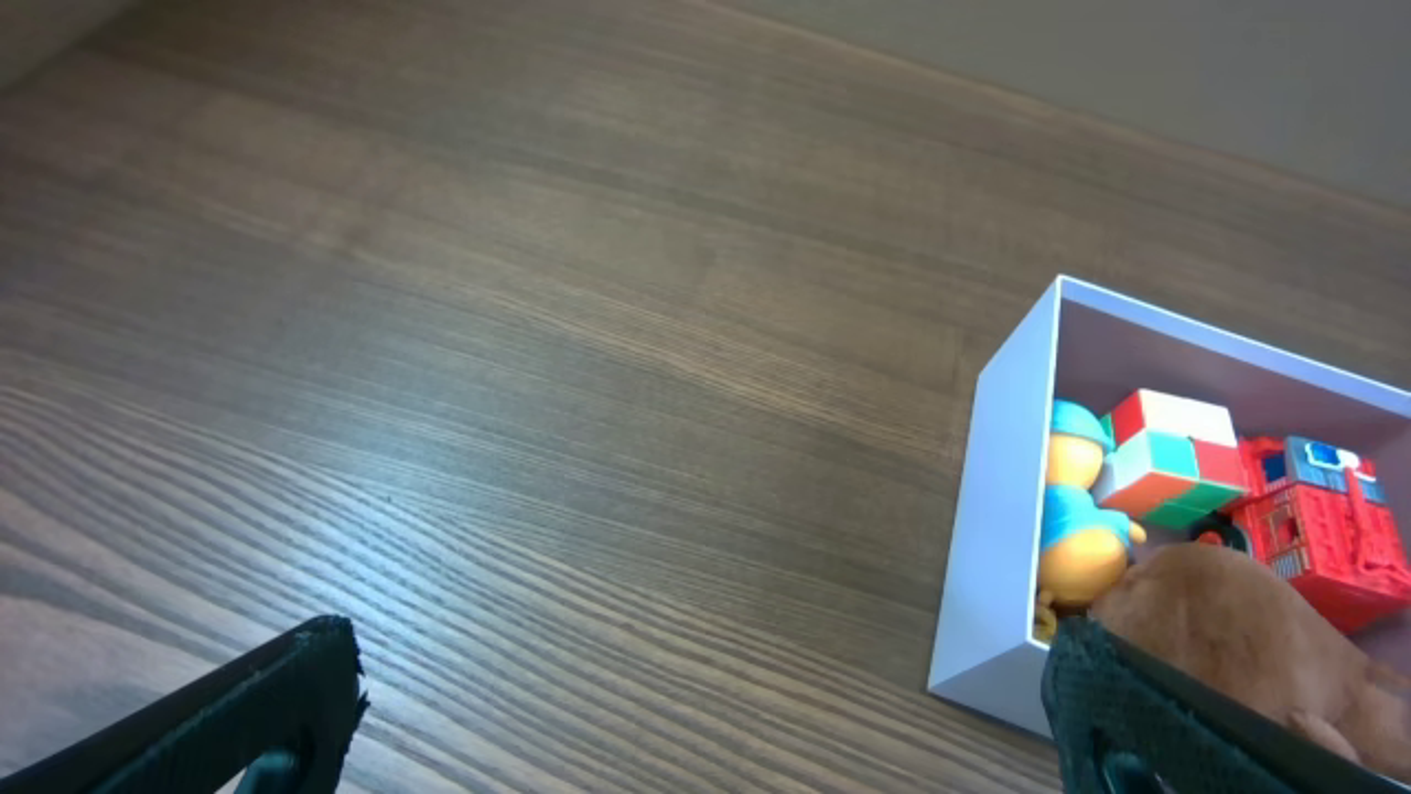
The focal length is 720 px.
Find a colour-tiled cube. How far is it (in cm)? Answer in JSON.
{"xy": [1173, 470], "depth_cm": 34.5}
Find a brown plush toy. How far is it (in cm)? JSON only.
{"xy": [1202, 607], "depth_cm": 29.0}
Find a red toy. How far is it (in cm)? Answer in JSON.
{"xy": [1315, 528], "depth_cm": 31.6}
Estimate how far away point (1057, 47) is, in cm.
56.3
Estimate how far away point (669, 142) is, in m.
0.506
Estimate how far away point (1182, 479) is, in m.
0.345
